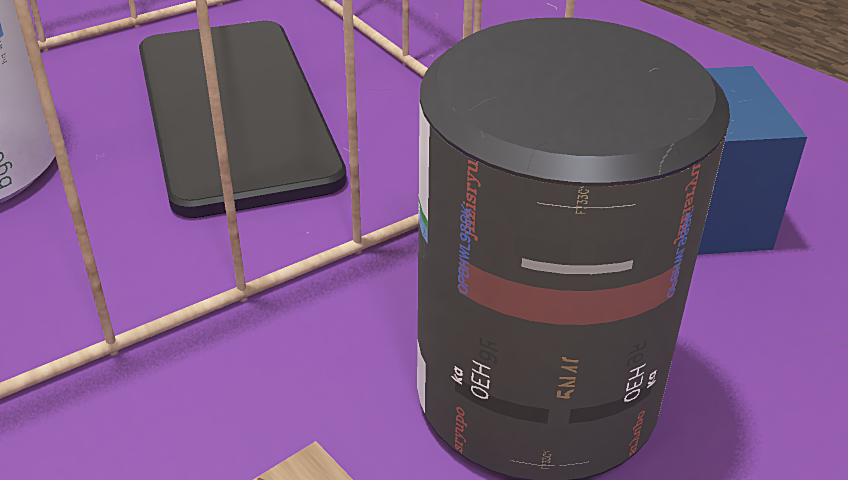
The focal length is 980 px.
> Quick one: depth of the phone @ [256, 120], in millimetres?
409
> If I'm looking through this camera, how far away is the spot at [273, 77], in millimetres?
437
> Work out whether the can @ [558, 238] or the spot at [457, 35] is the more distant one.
spot at [457, 35]
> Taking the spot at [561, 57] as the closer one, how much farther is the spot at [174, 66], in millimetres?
202
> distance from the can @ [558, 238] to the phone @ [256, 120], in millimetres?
221
